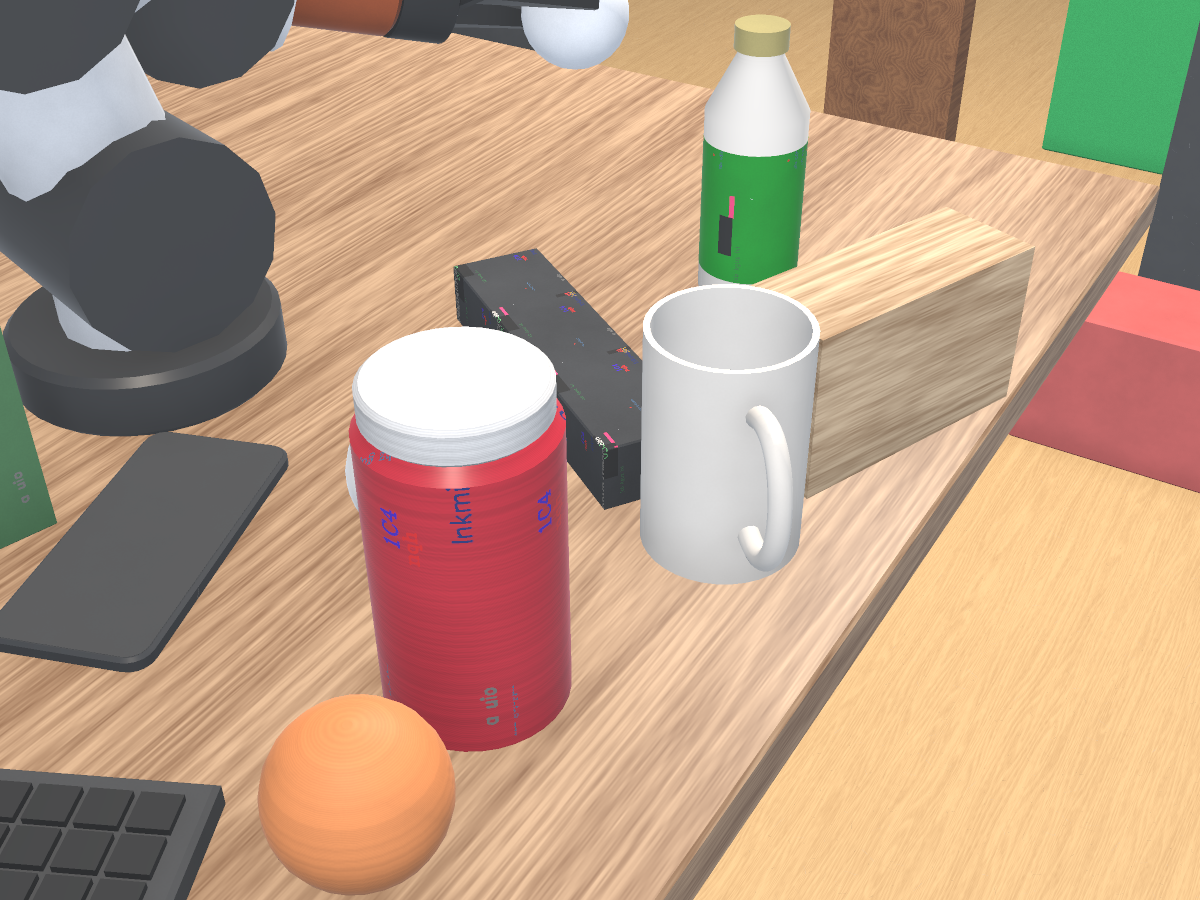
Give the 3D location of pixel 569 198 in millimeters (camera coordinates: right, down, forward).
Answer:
(-20, -168, 942)

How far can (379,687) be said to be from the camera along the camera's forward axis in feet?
1.870

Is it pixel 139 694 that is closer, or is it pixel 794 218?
pixel 139 694

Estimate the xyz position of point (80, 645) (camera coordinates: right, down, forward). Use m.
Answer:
(-0.214, 0.080, 0.579)

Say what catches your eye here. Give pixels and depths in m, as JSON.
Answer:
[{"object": "block", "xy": [907, 336], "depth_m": 0.660}, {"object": "phone", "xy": [141, 553], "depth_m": 0.627}]

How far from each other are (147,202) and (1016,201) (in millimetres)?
563

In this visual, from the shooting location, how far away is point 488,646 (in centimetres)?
50.4

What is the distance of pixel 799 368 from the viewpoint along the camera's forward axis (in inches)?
22.36

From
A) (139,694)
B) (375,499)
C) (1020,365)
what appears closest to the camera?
(375,499)

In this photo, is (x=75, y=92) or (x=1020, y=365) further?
(x=1020, y=365)

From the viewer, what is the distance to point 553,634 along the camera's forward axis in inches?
20.57

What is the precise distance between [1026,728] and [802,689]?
1.072 m

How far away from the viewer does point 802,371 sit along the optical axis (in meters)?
0.571

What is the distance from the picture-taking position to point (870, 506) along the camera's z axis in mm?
666

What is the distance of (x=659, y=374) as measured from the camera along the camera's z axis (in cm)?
57.6

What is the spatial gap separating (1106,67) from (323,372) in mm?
2313

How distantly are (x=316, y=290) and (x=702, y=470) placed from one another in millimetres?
346

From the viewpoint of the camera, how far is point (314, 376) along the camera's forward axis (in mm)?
762
